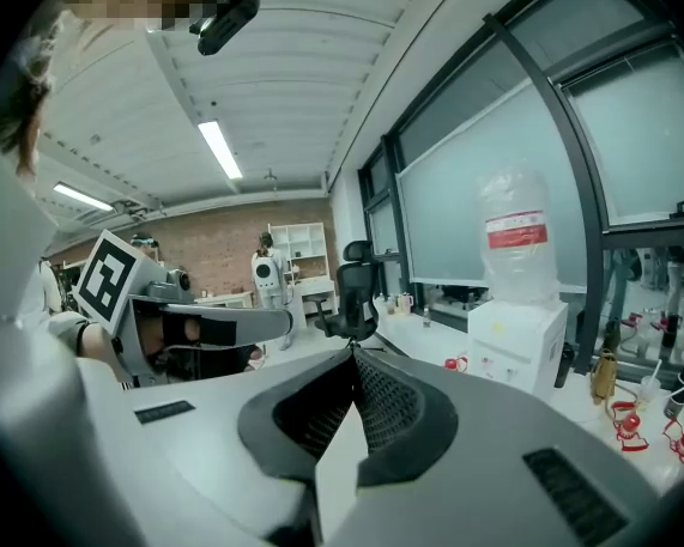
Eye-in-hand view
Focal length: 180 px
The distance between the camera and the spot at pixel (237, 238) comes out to three hundred thirty-three centimetres.
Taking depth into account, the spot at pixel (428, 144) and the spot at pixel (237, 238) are three hundred fifty-five centimetres apart.
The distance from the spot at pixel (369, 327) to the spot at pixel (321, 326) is forty-five centimetres.
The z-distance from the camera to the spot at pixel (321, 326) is one hundred sixty-seven centimetres.
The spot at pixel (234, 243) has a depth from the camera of three hundred thirty-three centimetres.
